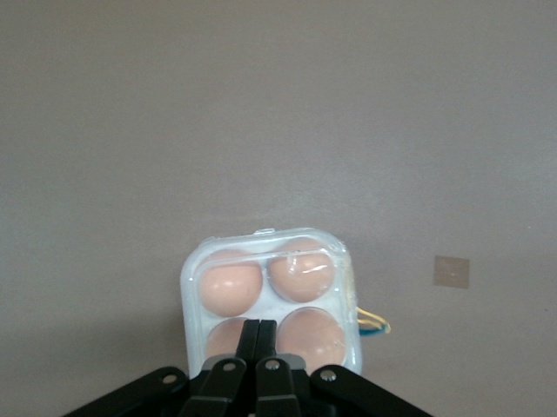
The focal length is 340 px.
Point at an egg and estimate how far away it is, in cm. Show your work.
Pixel: (310, 334)
Endpoints: (284, 319), (343, 360)
Apparent span = √((343 − 284)² + (360 − 319)²) = 72 px
Physical span ≈ 4.1 cm
Distance = focal length × physical span / apparent span = 340 × 4.1 / 72 = 19.4 cm
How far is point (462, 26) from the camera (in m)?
0.290
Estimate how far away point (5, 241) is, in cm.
23.3
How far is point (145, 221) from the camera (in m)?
0.243
